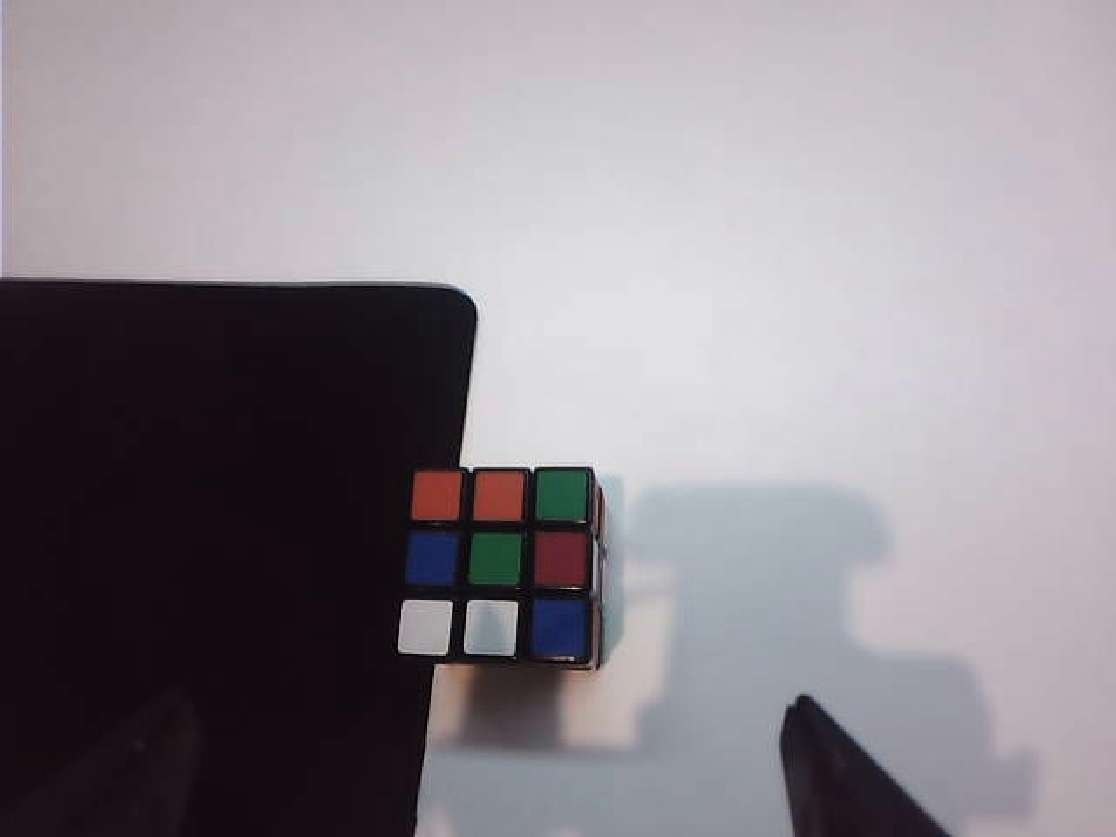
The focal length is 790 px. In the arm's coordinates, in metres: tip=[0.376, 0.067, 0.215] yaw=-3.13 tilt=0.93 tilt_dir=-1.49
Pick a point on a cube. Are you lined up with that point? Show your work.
Cube: at (506, 541)
Going straight down, the gripper lands at: (595, 728)
Gap right in the image ≈ -0.022 m
Gap up in the image ≈ 0.050 m
Image right, in the arm's axes = (cos(yaw), sin(yaw)) = (cos(-3.13), sin(-3.13)) = (-1.000, -0.012)
Image up, in the arm's axes = (-sin(yaw), cos(yaw)) = (0.012, -1.000)
Move = gap right * image right + gap up * image up = -0.022 * (-1.000, -0.012) + 0.050 * (0.012, -1.000) = (0.023, -0.050) m
New position = tip + move = (0.376, 0.067) + (0.023, -0.050) = (0.399, 0.017) m
Distance to move = sqrt(0.023^2 + (-0.050)^2) = 0.055 m
Lined up (within 0.02 m)? 0.055 >= 0.02, so no
